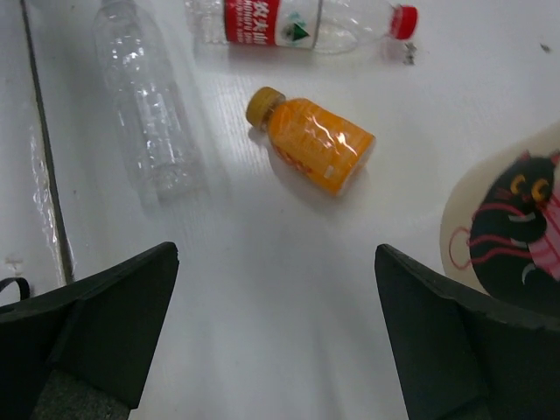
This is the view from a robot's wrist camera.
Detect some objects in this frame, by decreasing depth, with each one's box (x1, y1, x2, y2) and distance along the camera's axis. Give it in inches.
1. clear plastic bottle: [93, 0, 200, 204], 13.1 in
2. clear plastic bottle: [186, 0, 418, 53], 12.9 in
3. orange bottle: [246, 88, 375, 195], 11.4 in
4. cat print mouse pad: [440, 123, 560, 317], 10.0 in

